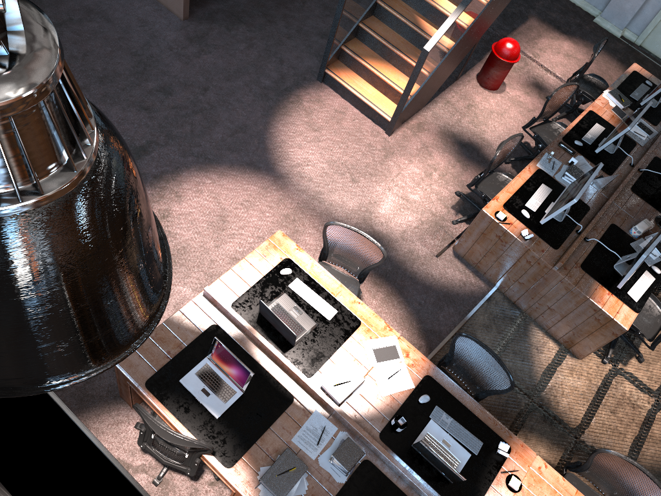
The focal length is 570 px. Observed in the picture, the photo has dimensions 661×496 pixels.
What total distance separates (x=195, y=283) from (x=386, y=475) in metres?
2.44

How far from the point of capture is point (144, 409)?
360 centimetres

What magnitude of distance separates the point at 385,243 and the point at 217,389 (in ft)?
8.83

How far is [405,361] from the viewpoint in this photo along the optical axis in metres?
4.57

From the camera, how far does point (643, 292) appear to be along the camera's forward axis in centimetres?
557

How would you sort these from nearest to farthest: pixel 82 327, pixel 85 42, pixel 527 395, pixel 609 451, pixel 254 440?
pixel 82 327 < pixel 254 440 < pixel 609 451 < pixel 527 395 < pixel 85 42

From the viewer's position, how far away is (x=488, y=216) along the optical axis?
567 centimetres

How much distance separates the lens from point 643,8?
30.5ft

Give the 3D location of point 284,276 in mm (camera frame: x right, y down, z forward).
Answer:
(-375, 232, 4721)

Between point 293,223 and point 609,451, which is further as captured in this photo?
point 293,223

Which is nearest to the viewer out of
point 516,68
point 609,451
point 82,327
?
point 82,327

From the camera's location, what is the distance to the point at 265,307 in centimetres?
424

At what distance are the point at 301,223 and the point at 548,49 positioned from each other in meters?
5.51

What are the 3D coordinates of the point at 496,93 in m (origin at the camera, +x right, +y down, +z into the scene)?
(2.31, -2.15, 7.98)

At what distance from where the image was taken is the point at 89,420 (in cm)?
446

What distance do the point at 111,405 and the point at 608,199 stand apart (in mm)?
5332

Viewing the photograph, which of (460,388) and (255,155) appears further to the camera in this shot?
(255,155)

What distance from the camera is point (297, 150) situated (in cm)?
651

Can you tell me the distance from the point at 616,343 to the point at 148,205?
616 centimetres

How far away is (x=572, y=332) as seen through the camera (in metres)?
5.76

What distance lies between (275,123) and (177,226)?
1843mm

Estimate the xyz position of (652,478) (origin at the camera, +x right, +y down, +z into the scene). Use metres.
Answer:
(2.35, 1.68, 4.17)

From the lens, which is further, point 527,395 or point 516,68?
point 516,68
